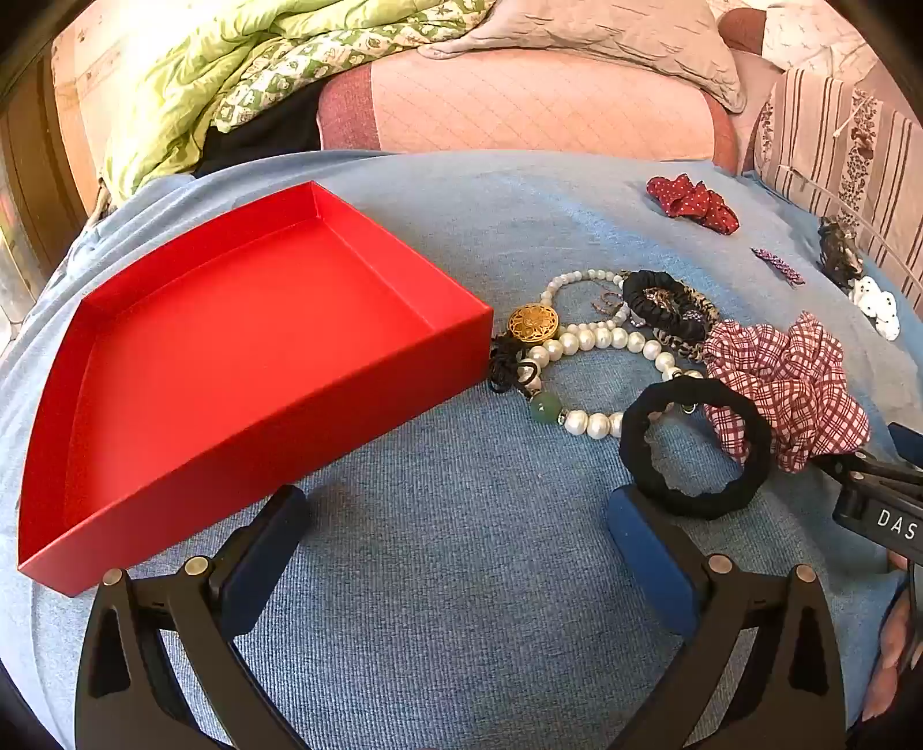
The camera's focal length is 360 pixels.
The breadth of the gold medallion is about 2.4 centimeters.
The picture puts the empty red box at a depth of 14.9 centimeters.
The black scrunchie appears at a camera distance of 15.1 centimeters.
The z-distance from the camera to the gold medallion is 16.1 centimeters.
